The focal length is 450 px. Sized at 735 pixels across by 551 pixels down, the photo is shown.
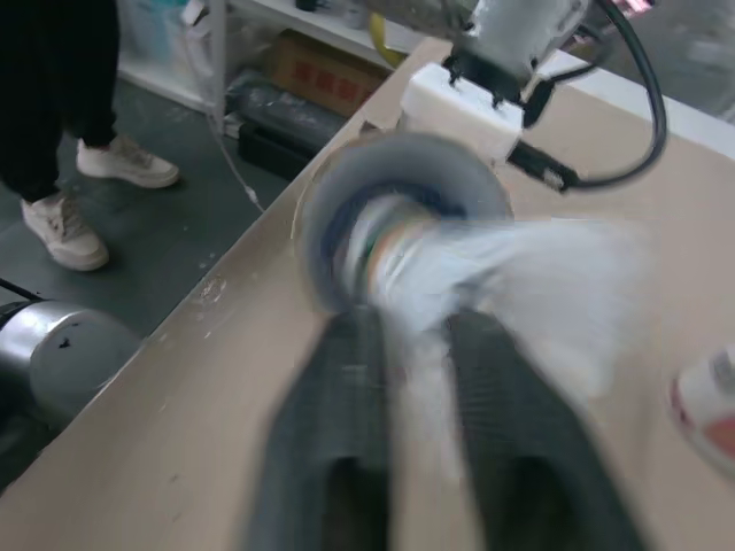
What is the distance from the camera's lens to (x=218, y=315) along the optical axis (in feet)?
0.795

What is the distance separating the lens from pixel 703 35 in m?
0.888

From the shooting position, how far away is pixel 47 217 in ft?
3.299

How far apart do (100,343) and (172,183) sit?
1054 mm

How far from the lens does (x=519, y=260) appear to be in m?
0.092

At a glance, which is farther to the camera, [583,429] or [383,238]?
[383,238]

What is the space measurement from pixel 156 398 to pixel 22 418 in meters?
0.173

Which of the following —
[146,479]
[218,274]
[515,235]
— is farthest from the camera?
[218,274]

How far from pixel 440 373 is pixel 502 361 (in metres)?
0.022

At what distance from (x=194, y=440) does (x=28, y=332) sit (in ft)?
0.632

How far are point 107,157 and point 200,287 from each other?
113.8cm

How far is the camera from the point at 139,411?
201mm

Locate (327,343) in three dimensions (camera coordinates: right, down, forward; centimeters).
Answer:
(-0.7, 1.1, 7.7)

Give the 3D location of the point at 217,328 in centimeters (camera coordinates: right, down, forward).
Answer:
(-7.9, 2.6, 23.7)

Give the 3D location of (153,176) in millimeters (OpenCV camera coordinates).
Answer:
(-584, -281, 1215)

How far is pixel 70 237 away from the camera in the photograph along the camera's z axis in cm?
102.6

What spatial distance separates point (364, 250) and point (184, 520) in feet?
0.456

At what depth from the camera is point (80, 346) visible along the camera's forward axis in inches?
12.82

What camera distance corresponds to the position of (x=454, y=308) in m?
0.091

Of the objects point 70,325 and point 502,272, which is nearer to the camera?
point 502,272

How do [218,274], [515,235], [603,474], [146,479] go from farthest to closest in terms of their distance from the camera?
[218,274], [146,479], [515,235], [603,474]

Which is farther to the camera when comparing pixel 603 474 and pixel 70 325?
pixel 70 325

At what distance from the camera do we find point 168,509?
18.2 centimetres
